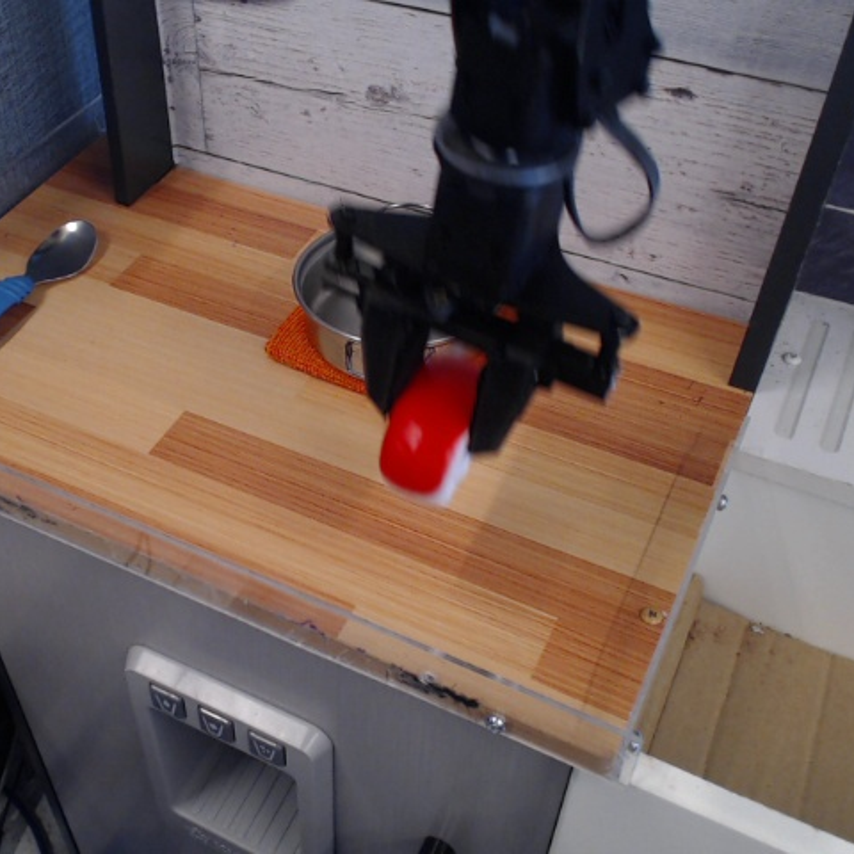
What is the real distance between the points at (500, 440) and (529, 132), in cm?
10.9
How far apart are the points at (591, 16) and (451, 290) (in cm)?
9.5
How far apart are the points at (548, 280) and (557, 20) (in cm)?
8.0
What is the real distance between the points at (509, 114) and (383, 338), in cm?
9.2
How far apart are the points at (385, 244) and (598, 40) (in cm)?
9.5
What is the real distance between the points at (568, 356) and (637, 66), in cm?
8.7
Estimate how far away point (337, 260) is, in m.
0.36
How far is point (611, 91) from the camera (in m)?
0.28
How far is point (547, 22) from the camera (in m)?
0.28
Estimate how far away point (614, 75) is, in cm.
28.0
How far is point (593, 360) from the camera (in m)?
0.33
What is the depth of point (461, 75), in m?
0.29
